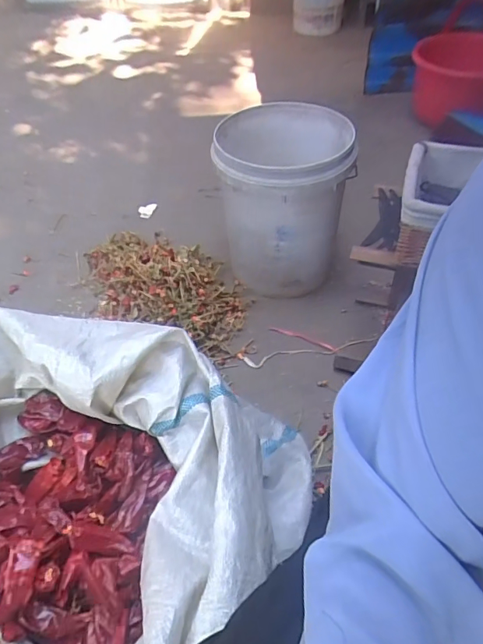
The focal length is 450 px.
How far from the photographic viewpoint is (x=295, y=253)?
1.01 meters

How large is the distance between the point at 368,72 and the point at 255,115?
39.34 inches

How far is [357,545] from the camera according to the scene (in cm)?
26.1

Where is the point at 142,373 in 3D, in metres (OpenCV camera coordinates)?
(-0.141, 0.074, 0.634)

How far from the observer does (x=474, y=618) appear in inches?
9.56

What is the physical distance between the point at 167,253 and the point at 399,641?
39.81 inches

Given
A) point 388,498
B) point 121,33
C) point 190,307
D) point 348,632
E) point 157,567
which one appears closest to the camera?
point 348,632

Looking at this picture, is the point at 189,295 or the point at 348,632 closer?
the point at 348,632

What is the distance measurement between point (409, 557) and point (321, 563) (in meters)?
0.05

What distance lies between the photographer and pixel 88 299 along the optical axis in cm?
112.9

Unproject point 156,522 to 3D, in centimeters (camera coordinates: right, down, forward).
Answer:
(-10.1, 23.6, 52.5)

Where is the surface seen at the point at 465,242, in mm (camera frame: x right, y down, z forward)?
(110, -39, 220)

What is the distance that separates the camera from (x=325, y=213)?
37.72 inches

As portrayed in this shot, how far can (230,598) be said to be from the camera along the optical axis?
437 millimetres

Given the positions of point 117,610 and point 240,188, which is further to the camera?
point 240,188

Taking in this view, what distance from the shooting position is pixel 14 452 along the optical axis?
631mm

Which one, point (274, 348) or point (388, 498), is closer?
point (388, 498)

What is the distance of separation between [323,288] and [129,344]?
62.7 centimetres

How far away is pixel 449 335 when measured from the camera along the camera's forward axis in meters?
0.22

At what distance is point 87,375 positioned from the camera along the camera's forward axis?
22.81 inches

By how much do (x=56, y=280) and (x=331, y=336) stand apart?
2.519ft

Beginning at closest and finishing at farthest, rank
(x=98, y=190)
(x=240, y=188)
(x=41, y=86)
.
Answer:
1. (x=240, y=188)
2. (x=98, y=190)
3. (x=41, y=86)

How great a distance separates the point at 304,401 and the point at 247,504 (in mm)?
430
